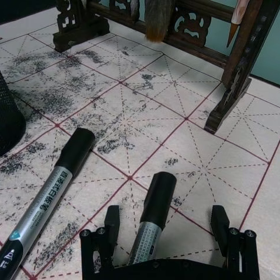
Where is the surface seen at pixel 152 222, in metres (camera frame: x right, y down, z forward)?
(0.010, 0.059, 0.164)

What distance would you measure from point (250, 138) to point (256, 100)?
7.3 centimetres

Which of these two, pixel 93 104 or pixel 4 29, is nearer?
pixel 93 104

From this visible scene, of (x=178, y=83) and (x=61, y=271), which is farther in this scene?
(x=178, y=83)

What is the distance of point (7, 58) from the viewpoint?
1.065 ft

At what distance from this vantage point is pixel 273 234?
0.17 metres

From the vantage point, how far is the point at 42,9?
0.43m

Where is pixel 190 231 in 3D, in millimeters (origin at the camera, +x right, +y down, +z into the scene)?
(40, 72, 176)

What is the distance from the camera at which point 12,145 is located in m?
0.23

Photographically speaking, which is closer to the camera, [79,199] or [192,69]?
[79,199]

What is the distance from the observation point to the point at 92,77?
0.30m

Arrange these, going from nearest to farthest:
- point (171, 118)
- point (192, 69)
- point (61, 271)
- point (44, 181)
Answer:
point (61, 271) → point (44, 181) → point (171, 118) → point (192, 69)

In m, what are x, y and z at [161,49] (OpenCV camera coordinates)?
(0.034, -0.143, 0.360)

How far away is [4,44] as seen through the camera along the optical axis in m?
0.35

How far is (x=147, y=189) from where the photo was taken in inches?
7.86

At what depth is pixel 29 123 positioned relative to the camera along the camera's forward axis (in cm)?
24.6

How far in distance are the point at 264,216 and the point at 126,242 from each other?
116 millimetres

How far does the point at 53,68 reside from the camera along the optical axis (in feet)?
1.03

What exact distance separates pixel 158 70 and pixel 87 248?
25.3 centimetres

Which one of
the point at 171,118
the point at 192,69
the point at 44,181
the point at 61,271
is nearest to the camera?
the point at 61,271

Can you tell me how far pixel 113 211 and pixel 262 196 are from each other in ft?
0.43

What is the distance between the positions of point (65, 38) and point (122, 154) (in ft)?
0.71

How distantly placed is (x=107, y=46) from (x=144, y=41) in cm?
6.3
